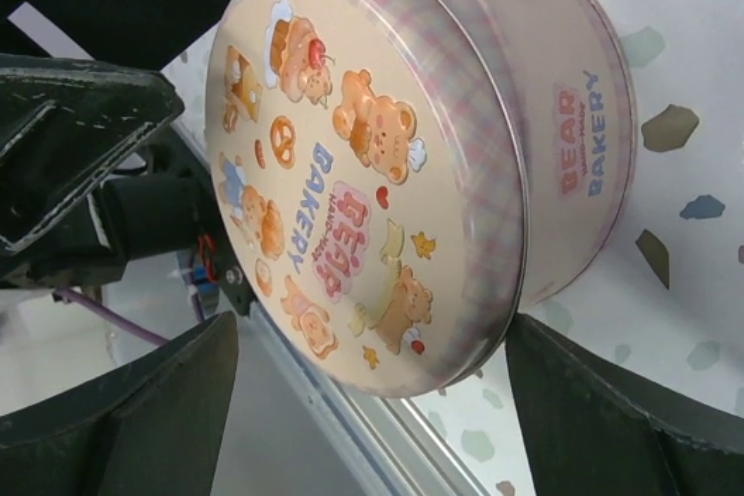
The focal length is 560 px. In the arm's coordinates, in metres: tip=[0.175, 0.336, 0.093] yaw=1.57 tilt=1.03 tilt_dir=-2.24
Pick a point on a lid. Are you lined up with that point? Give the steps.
Lid: at (347, 90)
Going straight down, the gripper lands at: (398, 318)
Offset right in the image ≈ -0.011 m
Offset up in the image ≈ 0.061 m
Image right, in the arm's axes = (cos(yaw), sin(yaw)) = (cos(1.57), sin(1.57)) = (0.001, 1.000)
Image up, in the arm's axes = (-sin(yaw), cos(yaw)) = (-1.000, 0.001)
Move = offset right · image right + offset up · image up = -0.011 · (0.001, 1.000) + 0.061 · (-1.000, 0.001) = (-0.061, -0.011) m
Goal = tip + move = (0.175, 0.336) + (-0.061, -0.011) = (0.114, 0.325) m
Distance to move = √((-0.061)² + (-0.011)²) = 0.062 m
Lined up (within 0.02 m)? 0.062 ≥ 0.02, so no
